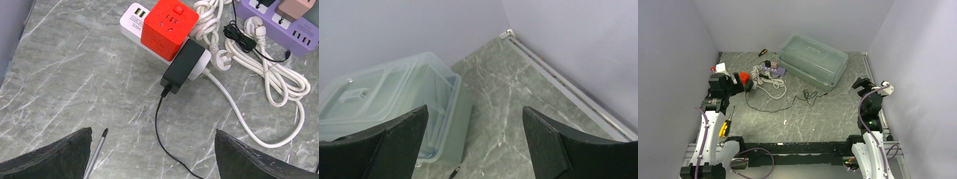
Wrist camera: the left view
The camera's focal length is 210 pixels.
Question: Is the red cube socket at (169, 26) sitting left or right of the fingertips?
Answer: Right, I think.

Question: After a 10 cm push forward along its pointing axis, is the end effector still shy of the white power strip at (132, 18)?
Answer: Yes

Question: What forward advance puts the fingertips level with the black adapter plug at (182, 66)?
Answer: 15.4 cm ahead.

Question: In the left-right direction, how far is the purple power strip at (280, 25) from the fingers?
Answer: Best guess: 21.7 cm right.

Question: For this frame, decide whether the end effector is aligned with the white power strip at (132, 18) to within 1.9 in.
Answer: No

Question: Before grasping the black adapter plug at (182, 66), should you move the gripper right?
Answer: Yes

